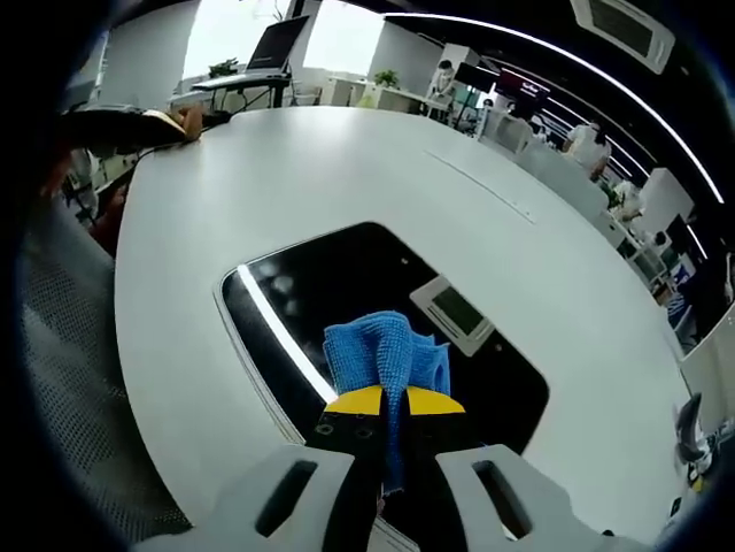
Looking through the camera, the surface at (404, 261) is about 20.4 centimeters away.
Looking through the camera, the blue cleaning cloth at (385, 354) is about 11.3 centimeters away.
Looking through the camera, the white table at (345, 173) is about 30.3 centimeters away.
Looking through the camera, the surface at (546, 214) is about 46.7 centimeters away.
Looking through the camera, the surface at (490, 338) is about 17.0 centimeters away.
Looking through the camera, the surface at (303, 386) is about 11.7 centimeters away.
